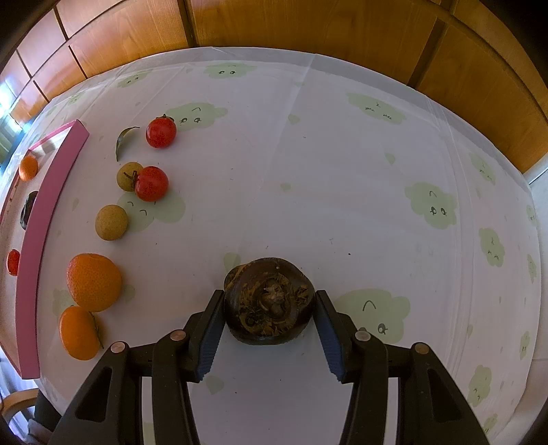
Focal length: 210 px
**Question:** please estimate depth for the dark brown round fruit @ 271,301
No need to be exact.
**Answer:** 4 inches

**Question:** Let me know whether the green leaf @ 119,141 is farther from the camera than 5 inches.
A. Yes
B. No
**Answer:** A

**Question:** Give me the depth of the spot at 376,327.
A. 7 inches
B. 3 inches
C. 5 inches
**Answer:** C

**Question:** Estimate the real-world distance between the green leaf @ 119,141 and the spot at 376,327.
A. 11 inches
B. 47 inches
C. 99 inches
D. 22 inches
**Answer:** A

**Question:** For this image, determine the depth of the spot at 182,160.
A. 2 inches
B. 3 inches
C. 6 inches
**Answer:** C

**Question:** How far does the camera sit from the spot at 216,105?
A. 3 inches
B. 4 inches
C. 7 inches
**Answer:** C

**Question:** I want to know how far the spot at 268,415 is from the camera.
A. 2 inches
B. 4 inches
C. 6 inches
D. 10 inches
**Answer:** B

